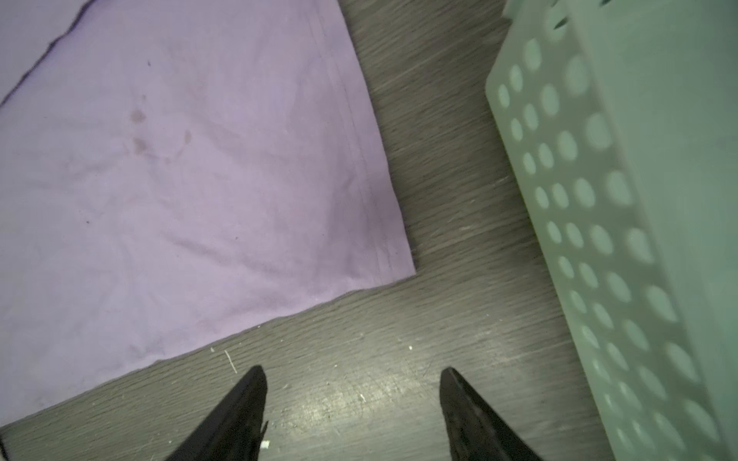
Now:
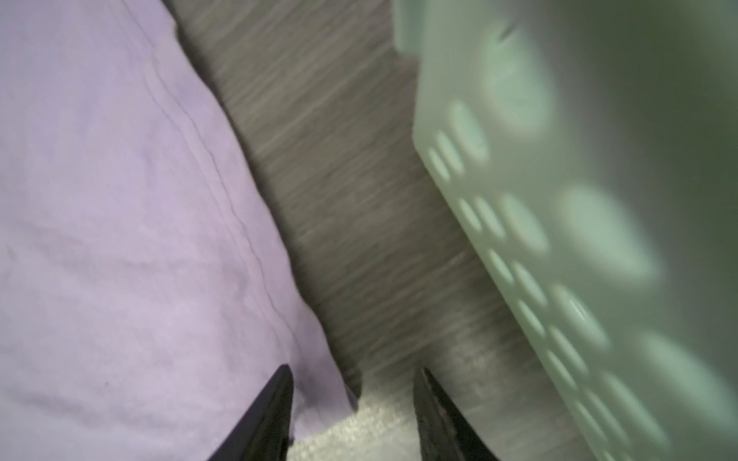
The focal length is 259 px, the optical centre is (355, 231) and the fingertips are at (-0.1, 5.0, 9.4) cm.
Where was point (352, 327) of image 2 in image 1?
[420, 219]
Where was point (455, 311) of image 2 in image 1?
[494, 215]
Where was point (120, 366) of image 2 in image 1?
[249, 226]
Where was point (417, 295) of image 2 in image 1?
[470, 201]
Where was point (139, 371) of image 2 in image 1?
[262, 231]
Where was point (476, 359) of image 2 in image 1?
[502, 251]
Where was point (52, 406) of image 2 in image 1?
[195, 249]
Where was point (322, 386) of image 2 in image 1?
[394, 255]
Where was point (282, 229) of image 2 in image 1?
[384, 144]
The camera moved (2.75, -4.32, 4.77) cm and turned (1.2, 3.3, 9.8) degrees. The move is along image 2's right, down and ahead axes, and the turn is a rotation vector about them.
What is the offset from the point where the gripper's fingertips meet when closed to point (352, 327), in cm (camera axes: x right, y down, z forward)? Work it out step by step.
Same point in image 1: (420, 219)
Lens distortion: small
Corrected for the turn = (420, 219) rotated by (-1.2, -3.3, -9.8) degrees = (402, 215)
Disparity in y = 215 - 327 = -112 px
Pixels from centre = 215 - 231 = -16 px
Depth = (focal length * move down - pixels from centre * move ahead) / disparity = (259 * (-4.32) - (-16) * 4.77) / (-112) = (-1118.88 - (-76.32)) / (-112) = -1042.56 / (-112) = 9.3 cm
Right of the camera ~ -0.1 cm
Down from the camera ~ 3.2 cm
From the fingertips = (right, down, depth) - fingertips = (-0.1, 3.2, 9.3) - (-0.1, 5.0, 9.4) = (0.0, -1.8, -0.1) cm
If I closed now, would that point be between the fingertips? maybe
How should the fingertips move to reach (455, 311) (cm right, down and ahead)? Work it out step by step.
Same point in image 1: (494, 215)
Lens distortion: small
Corrected for the turn = (494, 215) rotated by (-1.2, -3.3, -9.8) degrees = (471, 199)
Disparity in y = 199 - 311 = -112 px
Pixels from centre = 199 - 231 = -32 px
Depth = (focal length * move down - pixels from centre * move ahead) / disparity = (259 * (-4.32) - (-32) * 4.77) / (-112) = (-1118.88 - (-152.64)) / (-112) = -966.24 / (-112) = 8.6 cm
Right of the camera ~ 3.4 cm
Down from the camera ~ 2.5 cm
From the fingertips = (right, down, depth) - fingertips = (3.4, 2.5, 8.6) - (-0.1, 5.0, 9.4) = (3.5, -2.5, -0.8) cm
If I closed now, would that point be between the fingertips? no
